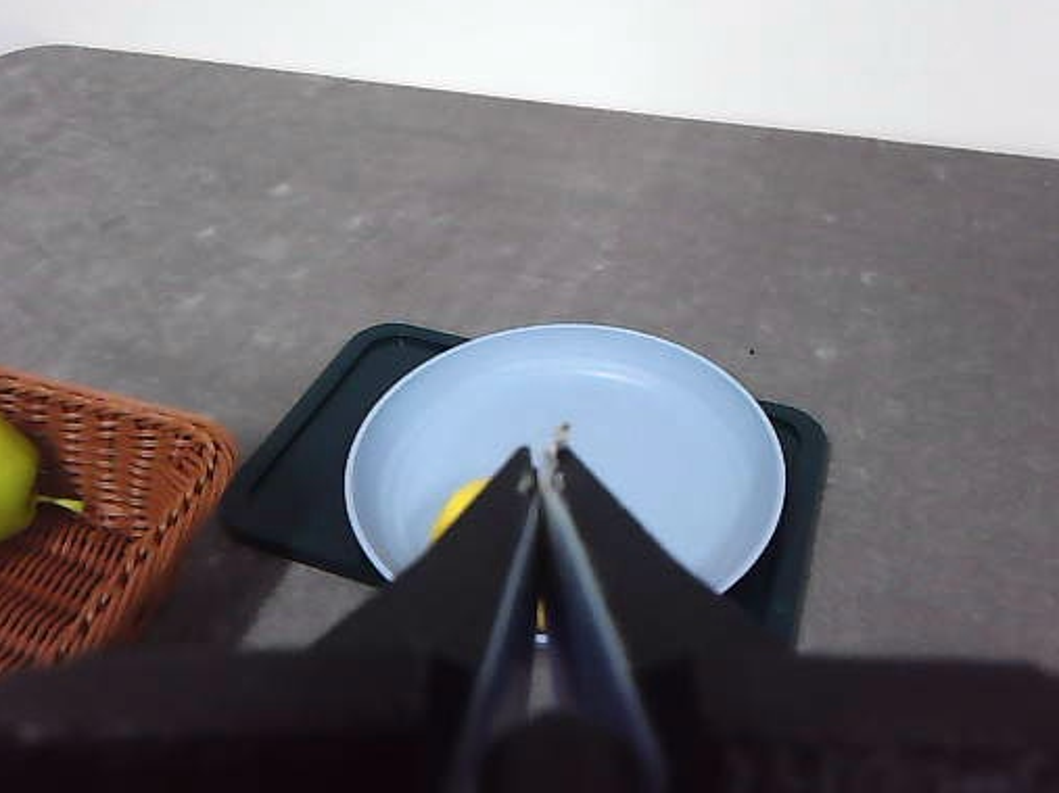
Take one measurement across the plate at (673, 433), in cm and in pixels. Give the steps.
Real span ≈ 19.7 cm
Opposite edges: (352, 447), (782, 461)
Apparent span = √((782 - 352)² + (461 - 447)²) = 430 px
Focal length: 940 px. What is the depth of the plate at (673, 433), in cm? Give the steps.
Distance = focal length · real span / apparent span = 940 · 19.7 / 430 = 43.1 cm
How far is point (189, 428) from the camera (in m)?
0.409
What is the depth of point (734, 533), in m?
0.409
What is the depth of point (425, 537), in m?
0.423
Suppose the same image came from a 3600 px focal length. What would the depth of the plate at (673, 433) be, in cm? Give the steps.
Distance = focal length · real span / apparent span = 3600 · 19.7 / 430 = 164.9 cm
